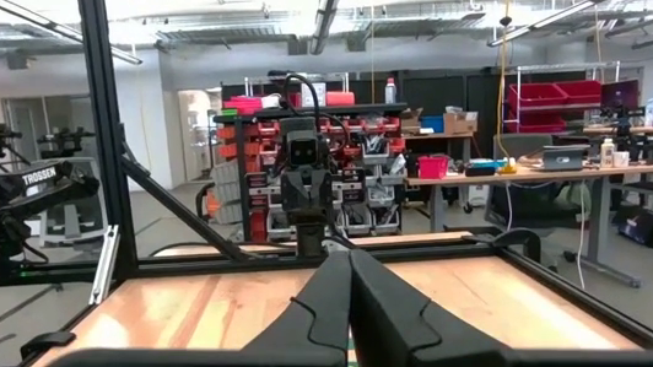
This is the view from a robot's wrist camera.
Depth reading at pixel 127,95? -> It's roughly 4.73 meters from the lens.
Depth reading at pixel 86,15? -> It's roughly 0.66 meters from the lens.
Depth reading at pixel 447,38? -> It's roughly 4.76 meters from the lens.
Depth reading at pixel 474,16? -> It's roughly 4.68 meters from the lens.
